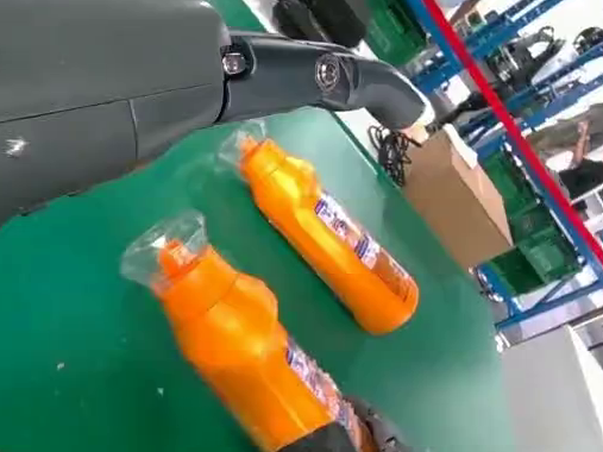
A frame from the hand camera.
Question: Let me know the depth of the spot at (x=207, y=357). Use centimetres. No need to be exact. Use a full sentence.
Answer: The distance from the camera to the spot at (x=207, y=357) is 33 cm.

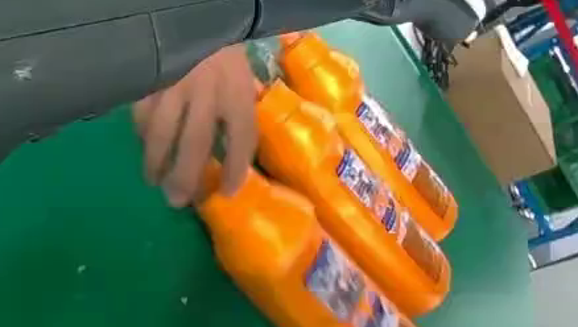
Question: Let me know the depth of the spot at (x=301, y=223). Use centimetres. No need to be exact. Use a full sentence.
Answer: The distance from the camera to the spot at (x=301, y=223) is 39 cm.

